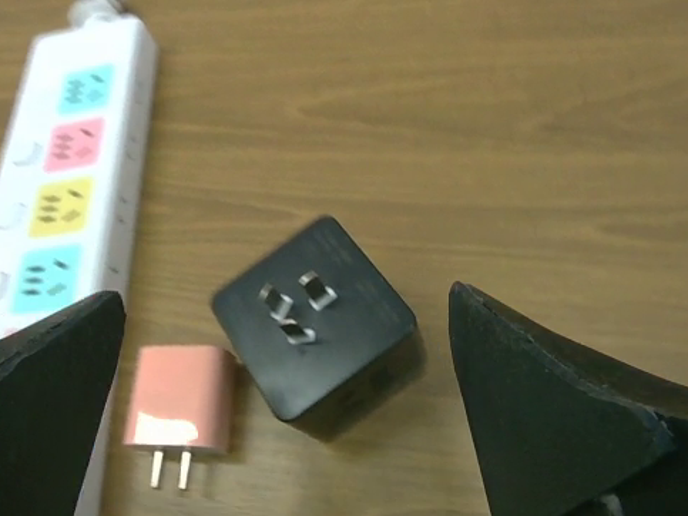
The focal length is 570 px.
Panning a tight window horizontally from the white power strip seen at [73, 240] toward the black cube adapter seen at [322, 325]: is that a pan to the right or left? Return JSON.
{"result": "right"}
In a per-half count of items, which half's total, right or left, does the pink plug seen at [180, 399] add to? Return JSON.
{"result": "left"}
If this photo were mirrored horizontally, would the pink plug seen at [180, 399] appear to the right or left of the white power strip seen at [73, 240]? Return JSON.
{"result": "left"}
